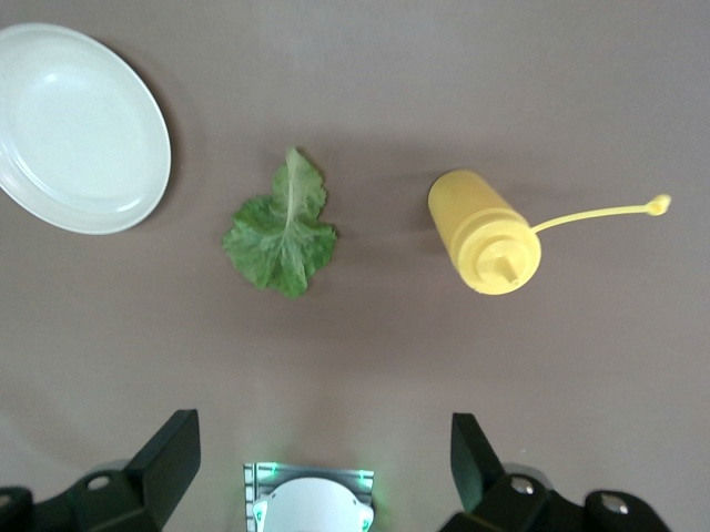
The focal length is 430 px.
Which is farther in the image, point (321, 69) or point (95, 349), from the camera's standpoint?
point (95, 349)

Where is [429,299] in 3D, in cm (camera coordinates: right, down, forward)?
(8.7, 3.9, 51.8)

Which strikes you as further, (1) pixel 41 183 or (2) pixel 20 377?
(2) pixel 20 377

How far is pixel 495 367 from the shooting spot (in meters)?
0.558

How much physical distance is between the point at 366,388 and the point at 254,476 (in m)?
0.241

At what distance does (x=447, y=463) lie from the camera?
2.077 ft

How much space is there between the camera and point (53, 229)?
1.606 ft

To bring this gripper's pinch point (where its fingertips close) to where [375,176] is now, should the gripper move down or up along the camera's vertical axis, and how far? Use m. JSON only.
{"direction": "up", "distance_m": 0.157}

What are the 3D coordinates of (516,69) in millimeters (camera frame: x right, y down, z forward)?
(153, -191, 410)

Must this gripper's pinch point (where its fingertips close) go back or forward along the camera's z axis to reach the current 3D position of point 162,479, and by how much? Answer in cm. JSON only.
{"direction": "back", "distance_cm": 4.2}

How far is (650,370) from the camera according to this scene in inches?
21.87

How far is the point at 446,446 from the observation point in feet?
2.028

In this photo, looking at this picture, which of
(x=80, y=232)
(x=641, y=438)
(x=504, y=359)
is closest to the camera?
(x=80, y=232)

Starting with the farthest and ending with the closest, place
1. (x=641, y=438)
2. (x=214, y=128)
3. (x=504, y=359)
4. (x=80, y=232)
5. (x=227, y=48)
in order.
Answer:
(x=641, y=438) > (x=504, y=359) > (x=80, y=232) > (x=214, y=128) > (x=227, y=48)

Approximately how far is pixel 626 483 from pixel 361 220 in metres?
0.579

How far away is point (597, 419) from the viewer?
59.3cm

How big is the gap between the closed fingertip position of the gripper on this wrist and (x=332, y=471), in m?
0.541

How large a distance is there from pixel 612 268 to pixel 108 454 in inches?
29.12

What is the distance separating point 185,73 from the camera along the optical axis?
41.8 cm

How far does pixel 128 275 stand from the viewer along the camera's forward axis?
51.2 cm

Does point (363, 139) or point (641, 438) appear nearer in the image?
point (363, 139)

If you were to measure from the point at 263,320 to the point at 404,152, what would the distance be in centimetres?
26.5

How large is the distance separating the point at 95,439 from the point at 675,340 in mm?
805

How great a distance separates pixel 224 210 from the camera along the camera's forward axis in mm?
477

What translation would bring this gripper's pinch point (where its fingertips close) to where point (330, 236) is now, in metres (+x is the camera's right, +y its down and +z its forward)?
(-0.020, -0.094, 0.314)

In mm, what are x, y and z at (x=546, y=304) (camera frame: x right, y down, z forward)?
(228, 44, 517)

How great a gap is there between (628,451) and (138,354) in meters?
0.700
